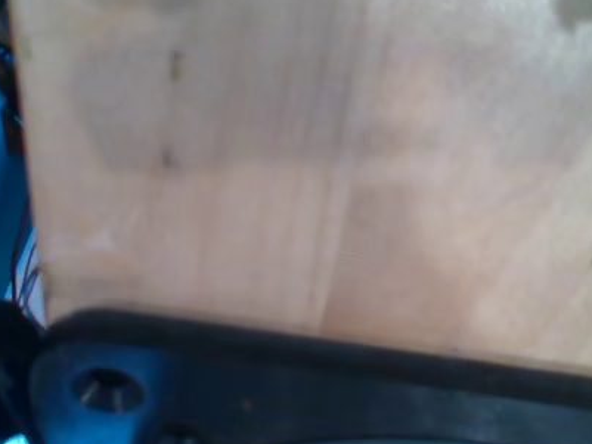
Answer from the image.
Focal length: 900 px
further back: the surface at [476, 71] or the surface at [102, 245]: the surface at [102, 245]
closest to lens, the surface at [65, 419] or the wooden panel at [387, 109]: the wooden panel at [387, 109]
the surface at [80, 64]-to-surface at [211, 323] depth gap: 0.029 meters
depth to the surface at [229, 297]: 0.125 meters
